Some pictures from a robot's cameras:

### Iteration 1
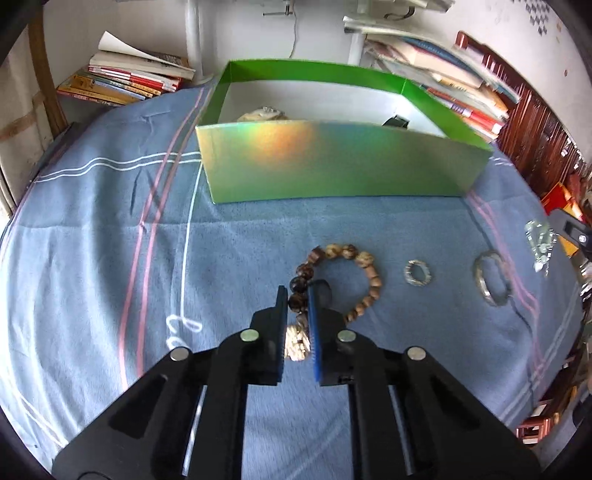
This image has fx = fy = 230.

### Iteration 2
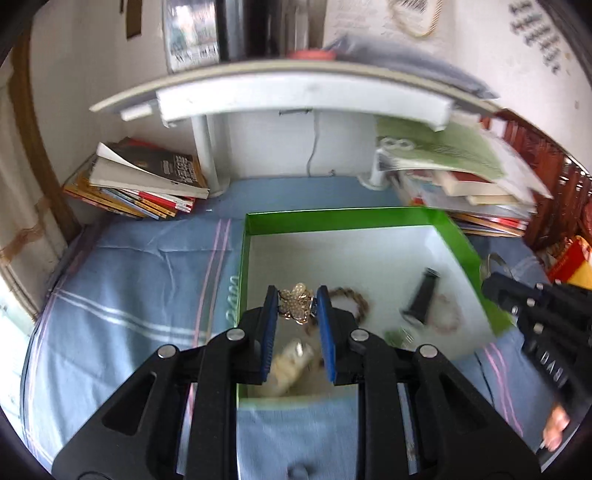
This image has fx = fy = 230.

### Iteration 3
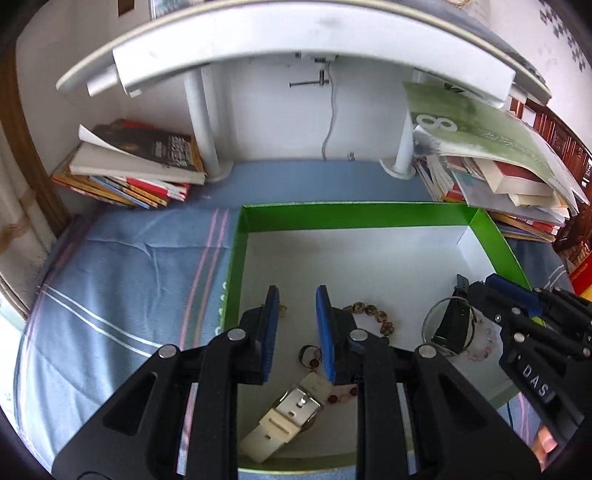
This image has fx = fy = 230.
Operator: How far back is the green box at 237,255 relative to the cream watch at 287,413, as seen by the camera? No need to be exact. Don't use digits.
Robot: three inches
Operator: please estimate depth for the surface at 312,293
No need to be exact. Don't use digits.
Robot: eight inches
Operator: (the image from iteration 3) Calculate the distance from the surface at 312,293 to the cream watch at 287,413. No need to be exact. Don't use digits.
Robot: five inches
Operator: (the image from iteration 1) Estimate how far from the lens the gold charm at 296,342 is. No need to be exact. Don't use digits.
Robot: four inches
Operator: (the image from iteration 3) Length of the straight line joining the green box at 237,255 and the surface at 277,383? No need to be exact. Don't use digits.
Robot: four inches
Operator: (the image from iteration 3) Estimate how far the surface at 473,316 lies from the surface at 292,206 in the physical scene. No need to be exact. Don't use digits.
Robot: eight inches
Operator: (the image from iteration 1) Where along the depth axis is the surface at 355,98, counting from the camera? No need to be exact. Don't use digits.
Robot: eleven inches
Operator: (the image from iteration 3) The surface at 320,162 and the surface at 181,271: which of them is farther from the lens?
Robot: the surface at 320,162
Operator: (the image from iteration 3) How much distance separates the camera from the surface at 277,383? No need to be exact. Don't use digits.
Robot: six inches
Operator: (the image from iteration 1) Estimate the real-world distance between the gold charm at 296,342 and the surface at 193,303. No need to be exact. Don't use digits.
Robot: three inches
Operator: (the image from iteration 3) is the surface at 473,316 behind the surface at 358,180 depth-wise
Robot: no
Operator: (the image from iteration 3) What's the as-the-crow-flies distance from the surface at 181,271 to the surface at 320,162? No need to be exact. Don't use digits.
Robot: twelve inches
